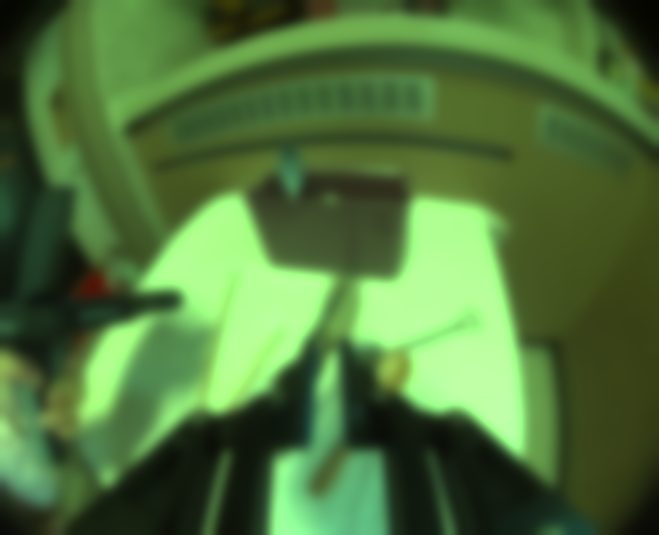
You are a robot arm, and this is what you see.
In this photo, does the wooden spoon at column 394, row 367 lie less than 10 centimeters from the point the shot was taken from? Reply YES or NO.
NO
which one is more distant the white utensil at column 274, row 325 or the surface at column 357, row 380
the white utensil at column 274, row 325
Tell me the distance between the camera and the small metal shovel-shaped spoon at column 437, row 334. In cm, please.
around 23.8 centimeters
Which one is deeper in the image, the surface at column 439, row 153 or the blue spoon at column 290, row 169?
the surface at column 439, row 153
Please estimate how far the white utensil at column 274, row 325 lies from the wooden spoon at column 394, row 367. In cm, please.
around 13.6 centimeters
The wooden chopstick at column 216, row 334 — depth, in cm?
around 27.0 centimeters
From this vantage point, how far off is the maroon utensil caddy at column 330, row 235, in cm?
around 27.1 centimeters
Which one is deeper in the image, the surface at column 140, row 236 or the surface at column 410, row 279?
the surface at column 140, row 236
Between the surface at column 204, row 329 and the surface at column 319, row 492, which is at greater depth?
the surface at column 204, row 329
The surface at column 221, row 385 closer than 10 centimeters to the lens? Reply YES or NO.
NO
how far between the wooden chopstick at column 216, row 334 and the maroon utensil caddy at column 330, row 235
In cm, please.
around 17.2 centimeters
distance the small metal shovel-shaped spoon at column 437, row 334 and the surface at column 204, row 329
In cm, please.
around 26.3 centimeters
